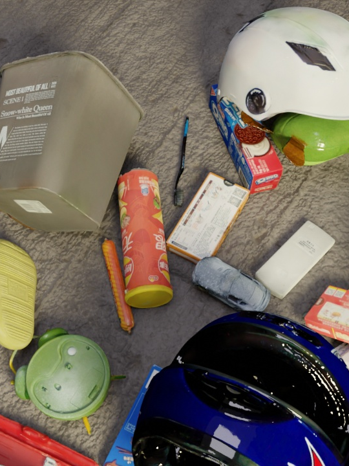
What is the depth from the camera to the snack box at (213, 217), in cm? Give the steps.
Edge pixels: (230, 181), (184, 258)
True size across the line of sight: about 14.3 cm
Size in the image = sqrt((230 - 184)^2 + (258 - 181)^2) = 90 px
Focal length: about 590 px
Distance = focal length * true size / size in the image = 590 * 14.3 / 90 = 93.7 cm
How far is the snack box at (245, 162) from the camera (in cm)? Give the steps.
Edge pixels: (216, 84), (262, 191)
True size across the line of sight: about 20.0 cm
Size in the image = sqrt((262 - 216)^2 + (191 - 84)^2) = 116 px
Distance = focal length * true size / size in the image = 590 * 20.0 / 116 = 101.7 cm
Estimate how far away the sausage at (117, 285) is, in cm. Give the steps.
Edge pixels: (106, 238), (129, 332)
True size across the line of sight: about 14.9 cm
Size in the image = sqrt((129 - 106)^2 + (332 - 238)^2) = 97 px
Distance = focal length * true size / size in the image = 590 * 14.9 / 97 = 90.6 cm
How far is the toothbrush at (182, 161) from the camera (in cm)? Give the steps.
Edge pixels: (185, 117), (177, 206)
True size across the line of sight: about 15.4 cm
Size in the image = sqrt((185 - 177)^2 + (206 - 117)^2) = 89 px
Distance = focal length * true size / size in the image = 590 * 15.4 / 89 = 102.1 cm
